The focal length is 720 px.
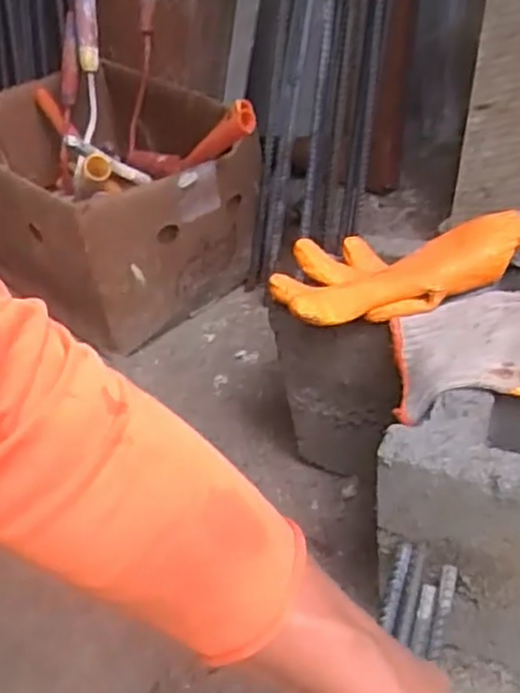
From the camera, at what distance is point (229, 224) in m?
0.788

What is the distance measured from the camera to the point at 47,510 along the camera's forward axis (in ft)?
0.862

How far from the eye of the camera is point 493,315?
0.494 metres

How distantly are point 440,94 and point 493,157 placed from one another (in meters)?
0.243

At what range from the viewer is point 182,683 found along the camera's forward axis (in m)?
0.532

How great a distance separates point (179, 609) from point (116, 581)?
1.04 inches

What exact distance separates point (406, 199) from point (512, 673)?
633mm

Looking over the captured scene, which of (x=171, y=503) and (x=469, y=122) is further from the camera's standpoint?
(x=469, y=122)

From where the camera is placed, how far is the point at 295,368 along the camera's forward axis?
58.9 cm

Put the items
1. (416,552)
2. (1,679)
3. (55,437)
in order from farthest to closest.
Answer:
(1,679) > (416,552) > (55,437)

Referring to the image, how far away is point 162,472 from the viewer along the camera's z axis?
0.268m

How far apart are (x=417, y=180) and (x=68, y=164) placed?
464 mm

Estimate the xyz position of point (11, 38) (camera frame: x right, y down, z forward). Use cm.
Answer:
(-39.3, -48.8, 116.8)

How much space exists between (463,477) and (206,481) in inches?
7.83

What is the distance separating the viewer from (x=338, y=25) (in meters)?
0.718

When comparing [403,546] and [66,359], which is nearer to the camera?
[66,359]

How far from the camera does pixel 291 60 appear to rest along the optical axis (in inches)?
29.39

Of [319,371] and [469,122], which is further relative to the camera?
[469,122]

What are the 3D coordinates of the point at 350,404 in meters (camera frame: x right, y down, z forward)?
(0.075, 0.048, 0.591)

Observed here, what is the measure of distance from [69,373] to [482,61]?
0.650 meters

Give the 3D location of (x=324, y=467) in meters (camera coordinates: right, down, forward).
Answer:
(0.060, 0.112, 0.657)

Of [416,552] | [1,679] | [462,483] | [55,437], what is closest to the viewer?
[55,437]

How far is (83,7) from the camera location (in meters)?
0.862
